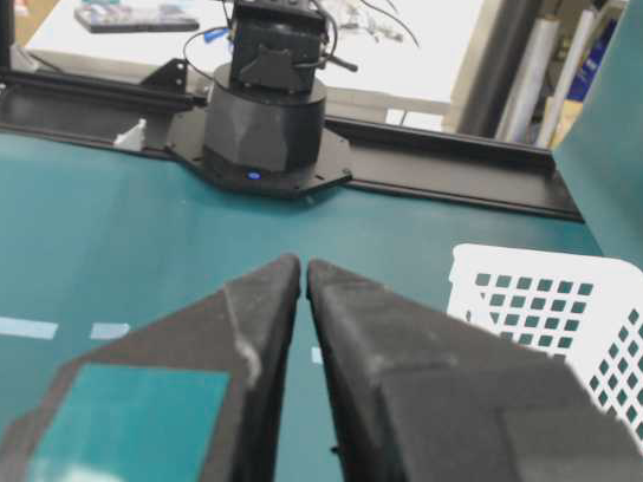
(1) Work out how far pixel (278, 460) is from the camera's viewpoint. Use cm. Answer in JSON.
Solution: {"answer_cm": 49.4}
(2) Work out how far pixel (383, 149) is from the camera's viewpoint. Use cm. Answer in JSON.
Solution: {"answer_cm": 95.8}
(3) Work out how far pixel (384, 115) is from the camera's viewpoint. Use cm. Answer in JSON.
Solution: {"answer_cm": 132.0}
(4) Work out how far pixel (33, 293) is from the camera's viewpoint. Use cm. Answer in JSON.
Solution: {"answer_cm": 58.9}
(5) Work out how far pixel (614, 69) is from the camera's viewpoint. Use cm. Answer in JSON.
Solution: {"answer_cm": 87.2}
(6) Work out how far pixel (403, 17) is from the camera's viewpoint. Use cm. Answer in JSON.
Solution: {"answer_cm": 173.2}
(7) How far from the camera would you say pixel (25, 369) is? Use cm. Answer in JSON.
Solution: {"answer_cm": 51.8}
